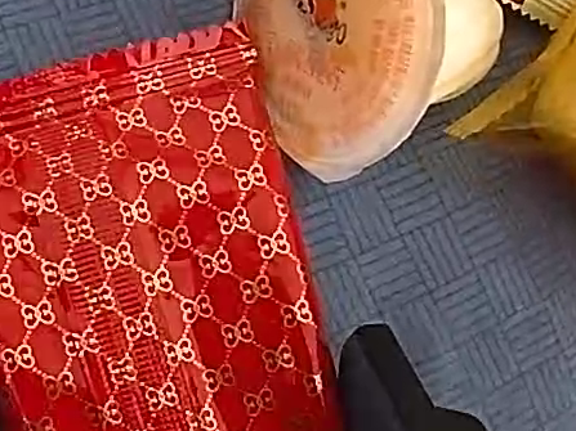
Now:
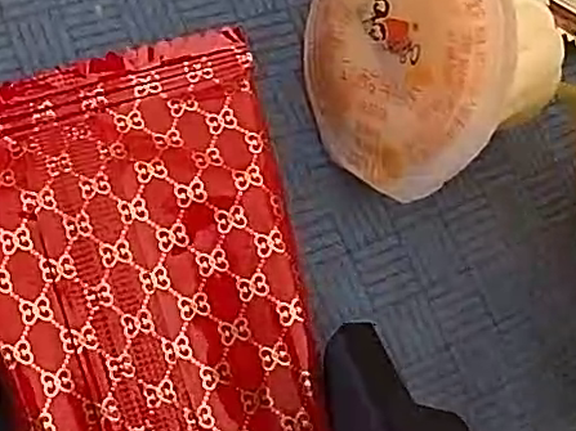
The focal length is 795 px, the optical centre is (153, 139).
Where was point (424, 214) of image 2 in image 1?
[356, 178]
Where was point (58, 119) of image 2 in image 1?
moved
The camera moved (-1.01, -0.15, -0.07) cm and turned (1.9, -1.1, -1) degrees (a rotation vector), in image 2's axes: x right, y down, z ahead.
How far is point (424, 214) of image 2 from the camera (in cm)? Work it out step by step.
Match in image 1: (356, 178)
Lens distortion: too large to triangulate
Depth by eye ≈ 13.1 cm
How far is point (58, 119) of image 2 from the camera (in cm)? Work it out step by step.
Match in image 1: it moved, so can't triangulate
Depth by eye ≈ 11.6 cm
